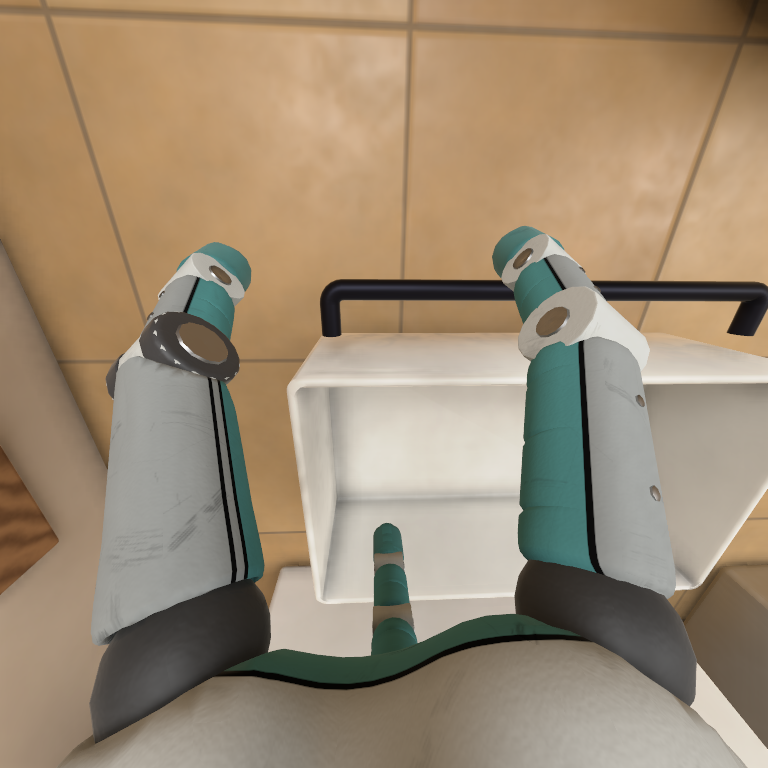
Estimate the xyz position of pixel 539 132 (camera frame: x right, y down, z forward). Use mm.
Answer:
(182, -294, 333)

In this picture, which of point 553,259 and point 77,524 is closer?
point 553,259

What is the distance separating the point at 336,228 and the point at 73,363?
1.417ft

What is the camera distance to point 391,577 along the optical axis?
0.480 ft

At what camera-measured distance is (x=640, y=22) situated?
0.300 meters

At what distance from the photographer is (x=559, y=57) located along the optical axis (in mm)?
308

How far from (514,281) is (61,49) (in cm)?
52.4

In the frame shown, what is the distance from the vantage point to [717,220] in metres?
0.378

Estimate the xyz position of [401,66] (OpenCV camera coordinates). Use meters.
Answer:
(0.019, -0.341, 0.306)

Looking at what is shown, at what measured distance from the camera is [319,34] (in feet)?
0.965

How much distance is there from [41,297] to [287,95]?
0.411m

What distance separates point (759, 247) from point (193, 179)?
0.746 m

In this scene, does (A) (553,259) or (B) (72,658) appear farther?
(B) (72,658)

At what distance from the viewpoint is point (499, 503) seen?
458 millimetres

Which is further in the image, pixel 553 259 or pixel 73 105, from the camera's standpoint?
pixel 73 105

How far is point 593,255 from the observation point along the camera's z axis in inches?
15.29

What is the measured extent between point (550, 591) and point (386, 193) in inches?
16.09

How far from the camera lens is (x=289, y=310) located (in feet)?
1.315

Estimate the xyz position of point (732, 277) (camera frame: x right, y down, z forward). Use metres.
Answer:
(0.497, -0.152, 0.407)

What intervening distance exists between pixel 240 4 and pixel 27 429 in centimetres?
55.6

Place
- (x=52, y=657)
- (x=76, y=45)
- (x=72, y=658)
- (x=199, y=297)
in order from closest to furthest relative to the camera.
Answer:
(x=199, y=297), (x=76, y=45), (x=52, y=657), (x=72, y=658)

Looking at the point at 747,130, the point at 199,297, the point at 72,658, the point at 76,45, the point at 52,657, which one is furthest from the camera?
the point at 72,658

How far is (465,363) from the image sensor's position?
25.5 cm
